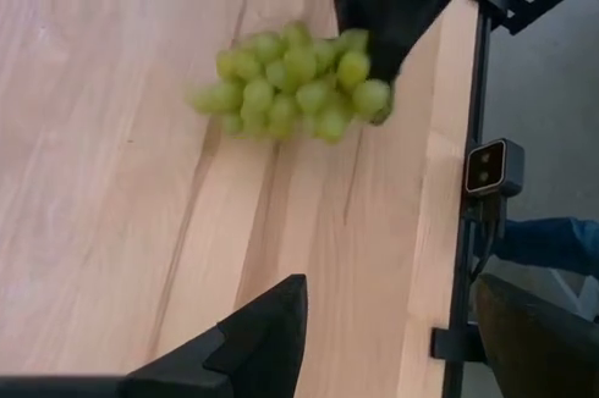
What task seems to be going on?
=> Handling a bunch of grapes, perhaps picking or placing it.
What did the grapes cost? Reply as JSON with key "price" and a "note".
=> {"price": null, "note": "can't tell from the photo"}
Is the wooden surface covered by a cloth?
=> No, it's bare.
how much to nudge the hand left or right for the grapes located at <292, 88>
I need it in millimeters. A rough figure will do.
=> Seen from the wrist camera, the grapes located at <292, 88> is offset from the fingertips by 50 mm to the left.
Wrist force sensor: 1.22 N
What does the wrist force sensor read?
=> 1.22 N
